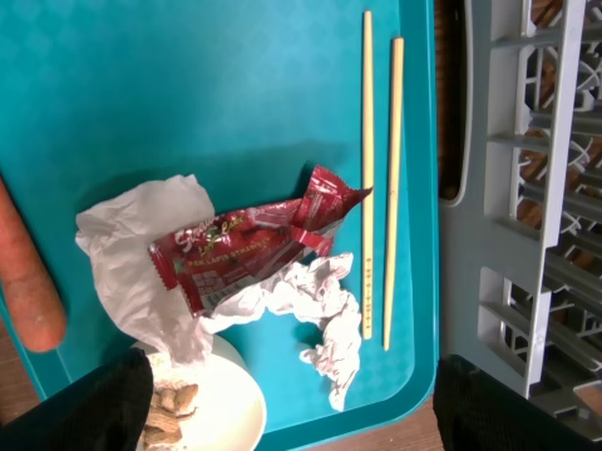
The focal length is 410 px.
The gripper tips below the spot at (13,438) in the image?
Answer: No.
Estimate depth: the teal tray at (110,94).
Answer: Approximately 0.240m.
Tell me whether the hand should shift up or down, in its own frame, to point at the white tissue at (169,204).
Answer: Move down.
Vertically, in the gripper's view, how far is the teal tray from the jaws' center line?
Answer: Around 0.037m up, I think.
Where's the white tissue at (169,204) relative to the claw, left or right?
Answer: Hmm, left.
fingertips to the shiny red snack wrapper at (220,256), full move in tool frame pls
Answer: It's 0.045m left, 0.054m down and 0.146m forward.
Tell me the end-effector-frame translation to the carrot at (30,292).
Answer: Go 0.160m left, 0.072m down and 0.132m forward.
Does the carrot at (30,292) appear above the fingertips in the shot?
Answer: Yes.
